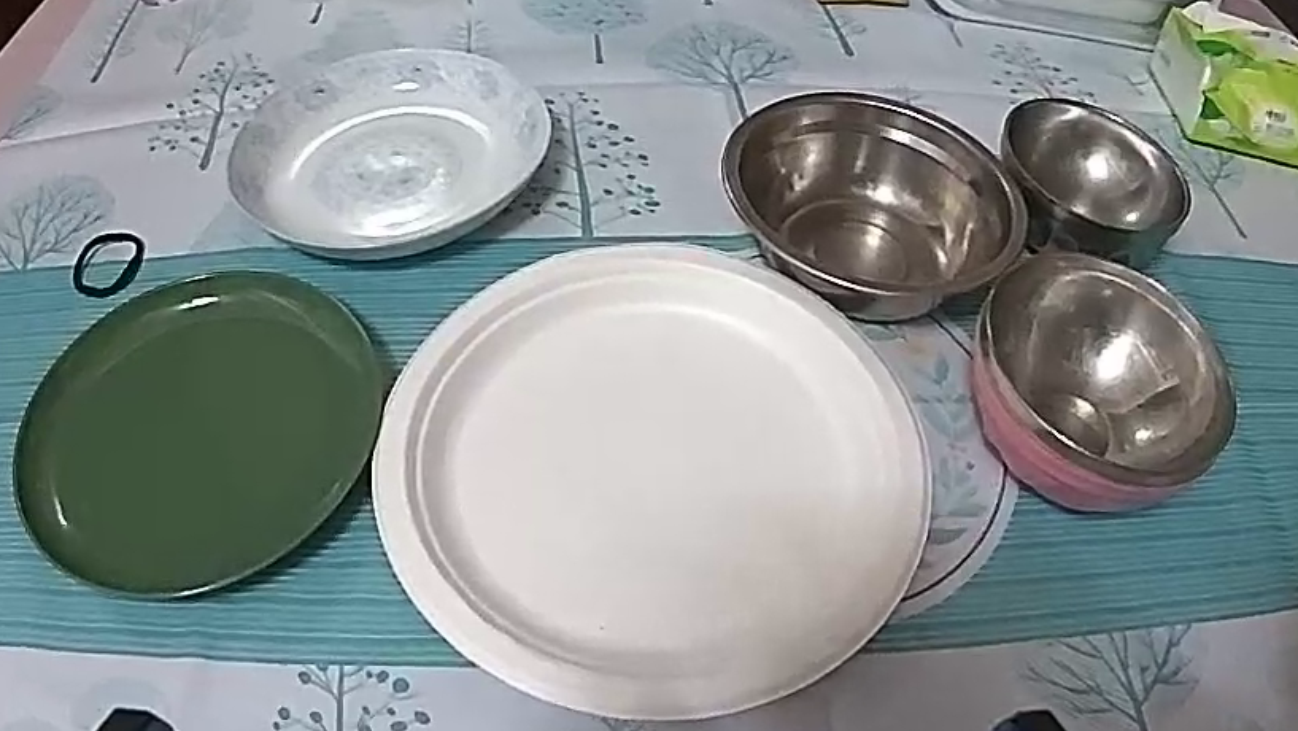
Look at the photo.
Q: 40cm wide hole, the white plate located at x=655, y=485 pass or not
A: Yes
Q: From this vantage point, how far off is the green plate located at x=204, y=421?
A: 42cm
Q: If I'm looking through this camera, how far away is the green tissue pack?
A: 52cm
